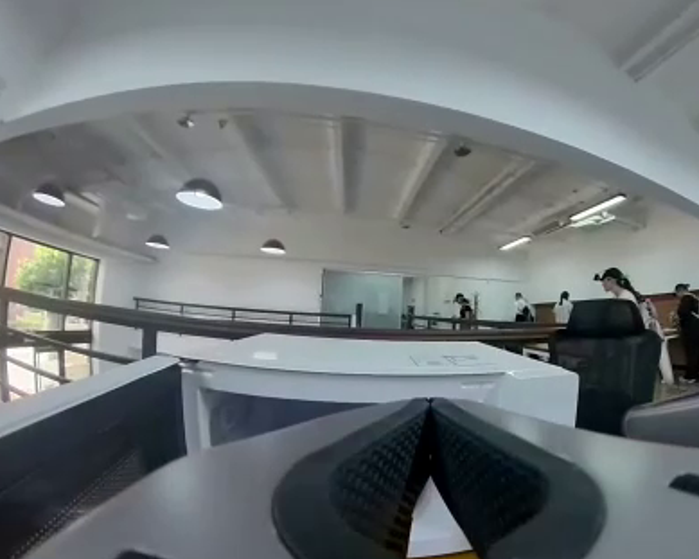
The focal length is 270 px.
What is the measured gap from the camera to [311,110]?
1357 millimetres

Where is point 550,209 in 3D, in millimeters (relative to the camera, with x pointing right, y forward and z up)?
(3350, 3649, 1212)

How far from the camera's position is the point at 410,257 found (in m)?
5.141

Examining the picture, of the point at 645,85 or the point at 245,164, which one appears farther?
the point at 245,164

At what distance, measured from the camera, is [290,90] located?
4.046 feet

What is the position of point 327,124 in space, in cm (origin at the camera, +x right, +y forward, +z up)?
(-37.8, 346.2, 208.3)

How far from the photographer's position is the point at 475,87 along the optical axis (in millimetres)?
1217

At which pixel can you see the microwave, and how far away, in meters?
(378, 371), 0.268 meters

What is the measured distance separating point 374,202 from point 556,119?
4025mm

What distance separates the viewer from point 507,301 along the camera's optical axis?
4484 mm

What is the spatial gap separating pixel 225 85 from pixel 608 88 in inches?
109.68

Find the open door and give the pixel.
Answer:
[17, 459]

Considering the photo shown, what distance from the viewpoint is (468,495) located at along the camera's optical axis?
7.5 cm

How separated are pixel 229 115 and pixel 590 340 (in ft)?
14.359

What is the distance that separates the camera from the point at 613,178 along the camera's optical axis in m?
1.315

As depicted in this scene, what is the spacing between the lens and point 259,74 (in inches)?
47.39

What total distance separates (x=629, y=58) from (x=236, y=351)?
3451 mm

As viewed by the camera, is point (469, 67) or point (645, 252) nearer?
point (469, 67)

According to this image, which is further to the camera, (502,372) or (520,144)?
(520,144)
